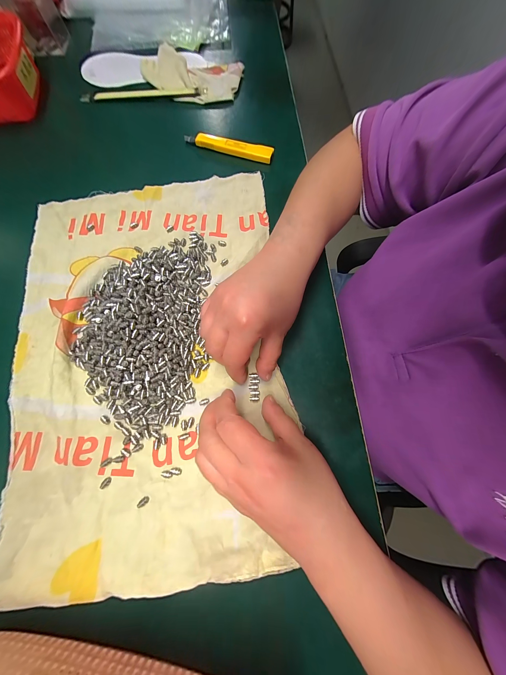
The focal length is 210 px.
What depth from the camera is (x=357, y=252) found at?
1.459 ft

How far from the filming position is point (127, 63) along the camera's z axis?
1.256 feet

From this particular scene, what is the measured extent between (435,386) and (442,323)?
2.09 inches

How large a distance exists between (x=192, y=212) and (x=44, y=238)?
196 mm

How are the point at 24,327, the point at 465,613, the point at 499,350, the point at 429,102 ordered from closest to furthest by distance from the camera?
the point at 499,350, the point at 465,613, the point at 429,102, the point at 24,327

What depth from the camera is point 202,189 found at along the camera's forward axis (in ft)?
0.988

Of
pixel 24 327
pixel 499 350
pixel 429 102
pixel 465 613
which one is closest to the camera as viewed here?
pixel 499 350

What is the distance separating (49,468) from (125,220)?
0.980ft

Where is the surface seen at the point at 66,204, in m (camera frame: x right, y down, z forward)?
(-0.258, -0.183, 0.297)

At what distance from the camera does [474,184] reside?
0.164 m

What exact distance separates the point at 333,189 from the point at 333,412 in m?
0.230

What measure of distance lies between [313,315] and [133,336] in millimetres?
200

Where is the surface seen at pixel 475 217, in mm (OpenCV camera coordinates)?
(172, -93, 165)

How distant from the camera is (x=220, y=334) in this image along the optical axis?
0.183 m

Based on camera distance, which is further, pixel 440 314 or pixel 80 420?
pixel 80 420

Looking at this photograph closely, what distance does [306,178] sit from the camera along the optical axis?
0.770 feet

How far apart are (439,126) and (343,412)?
26.6cm

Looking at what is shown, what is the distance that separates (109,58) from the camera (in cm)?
38.9

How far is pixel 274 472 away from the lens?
0.470 ft

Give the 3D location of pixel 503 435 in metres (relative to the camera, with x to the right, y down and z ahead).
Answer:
(0.167, 0.065, 0.143)

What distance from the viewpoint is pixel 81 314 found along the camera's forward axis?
0.825 feet

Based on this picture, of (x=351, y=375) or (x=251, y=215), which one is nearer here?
(x=351, y=375)

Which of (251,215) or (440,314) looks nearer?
(440,314)
